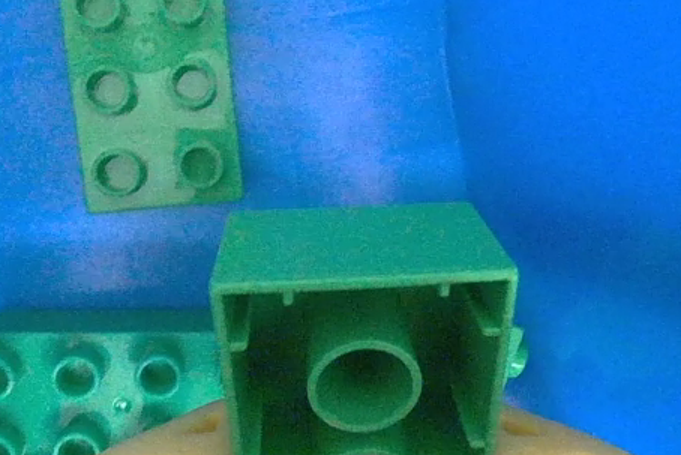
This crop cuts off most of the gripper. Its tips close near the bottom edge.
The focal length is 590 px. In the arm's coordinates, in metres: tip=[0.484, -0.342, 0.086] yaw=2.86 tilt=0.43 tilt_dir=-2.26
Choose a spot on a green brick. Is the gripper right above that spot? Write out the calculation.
Green brick: at (363, 337)
Spot straight below the gripper: (356, 438)
Error right in the picture ≈ -0.003 m
Error up in the picture ≈ 0.022 m
Picture right, in the arm's axes = (cos(yaw), sin(yaw)) = (cos(2.86), sin(2.86)) = (-0.961, 0.278)
Picture up, in the arm's axes = (-sin(yaw), cos(yaw)) = (-0.278, -0.961)
Move = error right · picture right + error up · picture up = -0.003 · (-0.961, 0.278) + 0.022 · (-0.278, -0.961) = (-0.003, -0.022) m
New position = tip + move = (0.484, -0.342) + (-0.003, -0.022) = (0.481, -0.364) m
Distance to move = √((-0.003)² + (-0.022)²) = 0.022 m
Lined up (within 0.02 m)? 0.022 ≥ 0.02, so no
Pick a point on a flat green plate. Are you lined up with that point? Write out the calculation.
Flat green plate: at (143, 42)
Spot straight below the gripper: (356, 438)
Error right in the picture ≈ -0.036 m
Error up in the picture ≈ 0.069 m
Picture right, in the arm's axes = (cos(yaw), sin(yaw)) = (cos(2.86), sin(2.86)) = (-0.961, 0.278)
Picture up, in the arm's axes = (-sin(yaw), cos(yaw)) = (-0.278, -0.961)
Move = error right · picture right + error up · picture up = -0.036 · (-0.961, 0.278) + 0.069 · (-0.278, -0.961) = (0.015, -0.076) m
New position = tip + move = (0.484, -0.342) + (0.015, -0.076) = (0.499, -0.418) m
Distance to move = √(0.015² + (-0.076)²) = 0.077 m
Lined up (within 0.02 m)? 0.077 ≥ 0.02, so no
